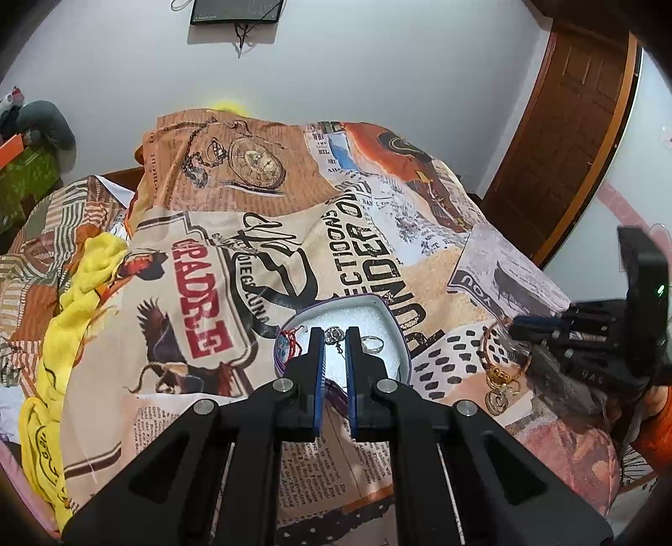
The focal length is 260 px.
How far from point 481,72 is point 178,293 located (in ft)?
6.639

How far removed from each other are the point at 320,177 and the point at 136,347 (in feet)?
1.631

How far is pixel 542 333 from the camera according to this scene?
169mm

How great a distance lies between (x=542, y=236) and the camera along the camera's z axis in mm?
1441

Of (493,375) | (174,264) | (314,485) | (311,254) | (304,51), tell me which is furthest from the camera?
(304,51)

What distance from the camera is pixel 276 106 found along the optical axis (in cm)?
109.5

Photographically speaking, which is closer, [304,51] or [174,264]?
[174,264]

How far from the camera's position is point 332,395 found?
0.169m

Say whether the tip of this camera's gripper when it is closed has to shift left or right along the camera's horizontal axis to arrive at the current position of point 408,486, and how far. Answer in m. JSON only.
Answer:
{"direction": "right", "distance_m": 0.016}

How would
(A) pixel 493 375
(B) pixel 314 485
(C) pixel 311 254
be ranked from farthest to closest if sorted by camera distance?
(C) pixel 311 254, (A) pixel 493 375, (B) pixel 314 485

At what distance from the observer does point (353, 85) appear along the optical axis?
1.116 metres

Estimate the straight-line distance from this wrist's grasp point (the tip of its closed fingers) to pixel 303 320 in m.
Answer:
0.075

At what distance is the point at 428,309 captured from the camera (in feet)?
0.795

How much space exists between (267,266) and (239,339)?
0.255 feet

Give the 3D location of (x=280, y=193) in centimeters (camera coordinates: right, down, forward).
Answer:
(-10.9, -14.8, 47.4)

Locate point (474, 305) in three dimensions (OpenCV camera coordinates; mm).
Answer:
(136, 34, 228)

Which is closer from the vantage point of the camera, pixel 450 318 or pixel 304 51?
pixel 450 318

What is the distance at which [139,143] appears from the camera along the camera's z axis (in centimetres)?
91.5

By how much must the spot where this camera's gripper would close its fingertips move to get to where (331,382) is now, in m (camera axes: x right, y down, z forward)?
(-0.004, 0.043, 0.037)

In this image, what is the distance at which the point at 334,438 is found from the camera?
157 mm

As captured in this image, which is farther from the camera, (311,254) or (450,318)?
(311,254)

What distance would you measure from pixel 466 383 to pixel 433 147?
1796mm

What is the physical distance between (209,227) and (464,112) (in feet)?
5.997

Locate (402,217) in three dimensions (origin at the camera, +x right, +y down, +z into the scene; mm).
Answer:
(94, -75, 355)

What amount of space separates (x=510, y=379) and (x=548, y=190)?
1935 millimetres

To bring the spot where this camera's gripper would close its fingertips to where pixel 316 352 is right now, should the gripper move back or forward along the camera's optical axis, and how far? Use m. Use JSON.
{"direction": "back", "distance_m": 0.032}

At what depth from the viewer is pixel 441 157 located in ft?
5.440
